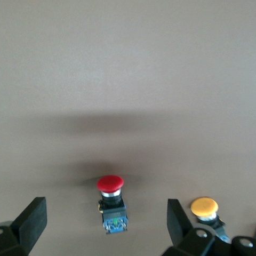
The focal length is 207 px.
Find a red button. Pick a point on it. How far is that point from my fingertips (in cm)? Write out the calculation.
Where the fingertips would meet: pixel (108, 204), depth ≈ 16.4 cm
Red button: pixel (110, 184), depth ≈ 29.0 cm
Ahead = object depth - fingertip depth = 29.0 - 16.4 = 12.6 cm
Right of the fingertips ≈ -0.6 cm
Down from the fingertips ≈ 1.8 cm
Straight-line distance = √(ahead² + right² + down²) = √(12.6² + (-0.6)² + 1.8²) = 12.7 cm
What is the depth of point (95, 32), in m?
0.279
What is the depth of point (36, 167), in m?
0.303
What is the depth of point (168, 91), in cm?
29.9
